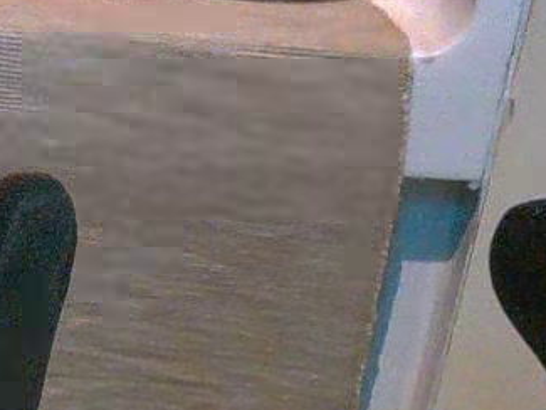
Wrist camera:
depth from camera for the spot at (405, 19)
Answer: 8 inches.
The spot at (106, 22) — depth?
Answer: 7 inches.
Distance between the spot at (446, 222) and the spot at (393, 54) please
Answer: 2 inches.
From the camera, how far is the spot at (378, 63)?
Answer: 7 inches.
the depth at the spot at (469, 69)?
Answer: 7 inches.
Let me know the depth of the spot at (393, 54).
Answer: 7 inches.
How much distance separates the camera from the spot at (446, 222)?
Answer: 8 inches.
